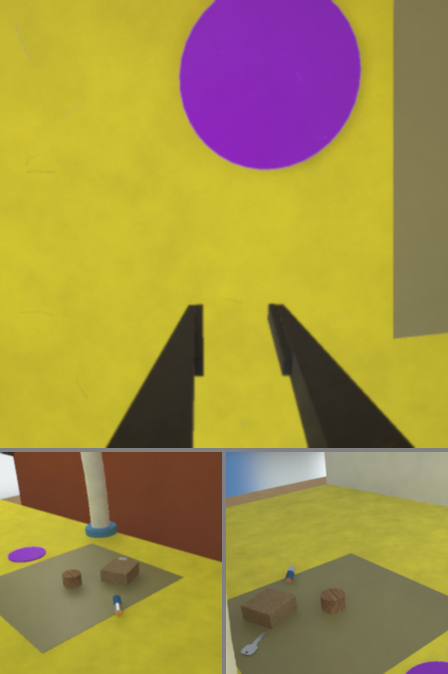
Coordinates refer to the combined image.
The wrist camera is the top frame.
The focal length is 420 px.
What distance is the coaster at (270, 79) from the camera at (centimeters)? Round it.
22

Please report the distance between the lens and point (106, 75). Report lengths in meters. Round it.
0.22

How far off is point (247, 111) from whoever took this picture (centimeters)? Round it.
22

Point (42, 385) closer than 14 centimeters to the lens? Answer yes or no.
no

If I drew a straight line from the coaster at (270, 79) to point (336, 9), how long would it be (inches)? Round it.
2

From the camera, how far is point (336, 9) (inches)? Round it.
8

